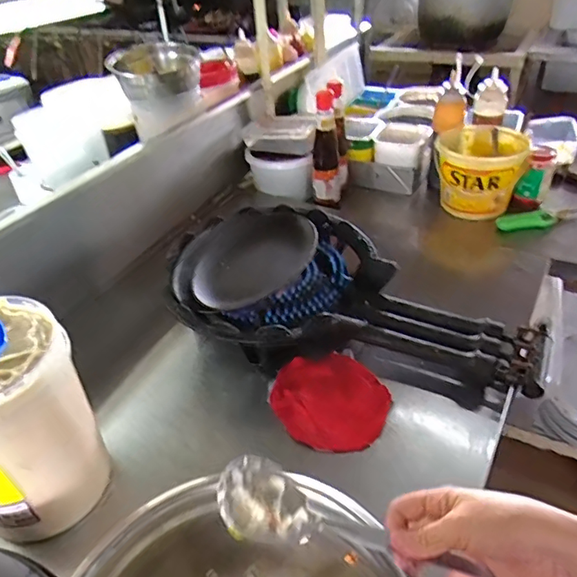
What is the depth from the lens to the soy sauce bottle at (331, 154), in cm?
108.8
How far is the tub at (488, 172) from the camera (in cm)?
108.4
